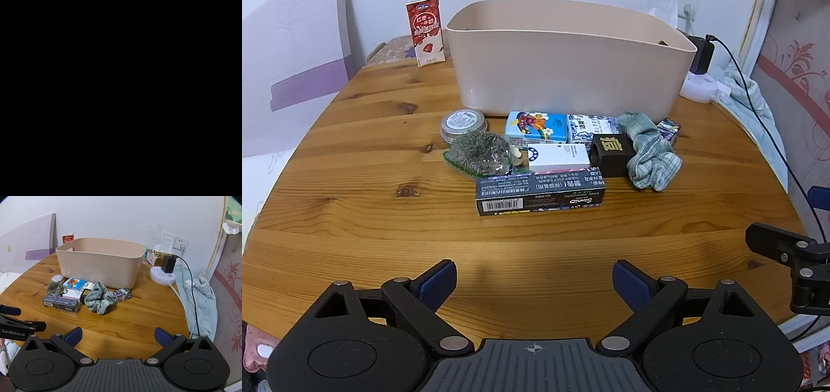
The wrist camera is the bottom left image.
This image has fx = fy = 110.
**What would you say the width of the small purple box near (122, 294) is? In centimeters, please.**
3.3 centimeters

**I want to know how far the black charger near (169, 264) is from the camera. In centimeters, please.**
39.2 centimeters

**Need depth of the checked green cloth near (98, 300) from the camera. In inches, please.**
10.4 inches

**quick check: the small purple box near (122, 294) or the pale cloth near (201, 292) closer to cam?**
The small purple box

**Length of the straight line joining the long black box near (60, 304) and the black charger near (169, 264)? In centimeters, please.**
39.7 centimeters

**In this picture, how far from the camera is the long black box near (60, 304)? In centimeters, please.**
26.0 centimeters

